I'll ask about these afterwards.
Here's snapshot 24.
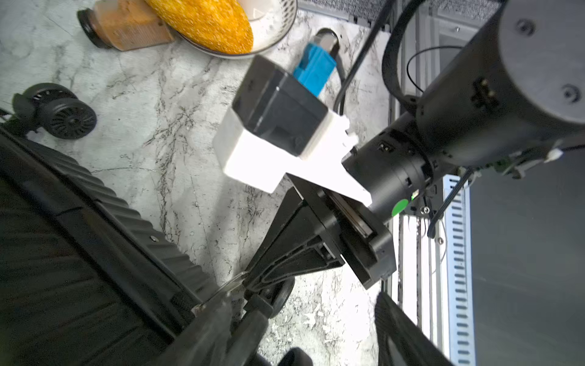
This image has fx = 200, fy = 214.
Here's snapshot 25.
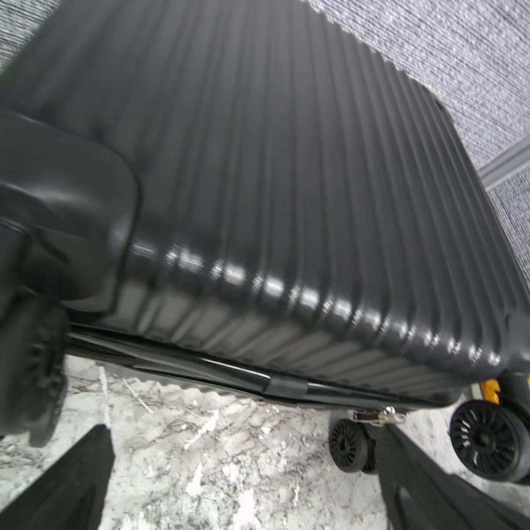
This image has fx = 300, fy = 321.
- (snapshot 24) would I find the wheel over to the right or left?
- Left.
